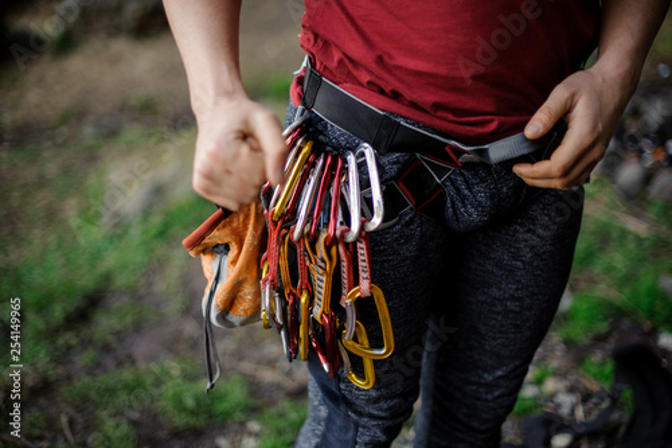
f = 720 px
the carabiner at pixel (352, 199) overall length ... 3.6 in
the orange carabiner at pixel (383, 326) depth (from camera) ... 32.1 in
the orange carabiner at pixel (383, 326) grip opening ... 2.2 in
